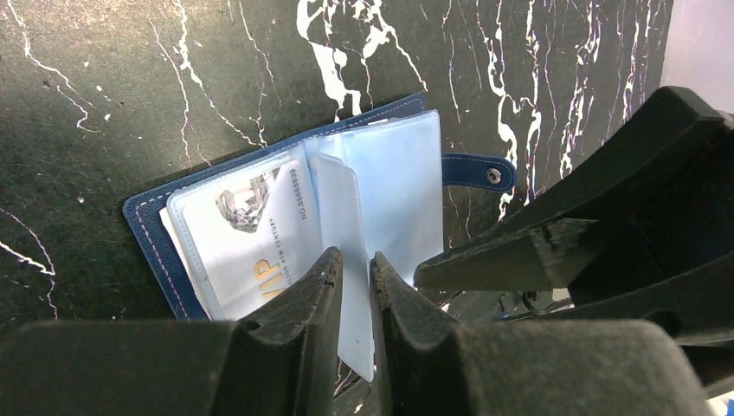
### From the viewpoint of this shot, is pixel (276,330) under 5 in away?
Yes.

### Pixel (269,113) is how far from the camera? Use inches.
6.3 in.

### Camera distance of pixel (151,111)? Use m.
0.133 m.

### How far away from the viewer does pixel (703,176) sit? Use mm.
126 mm.

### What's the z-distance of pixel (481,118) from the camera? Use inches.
10.3 in.

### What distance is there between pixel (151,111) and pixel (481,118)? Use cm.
20.6 cm.

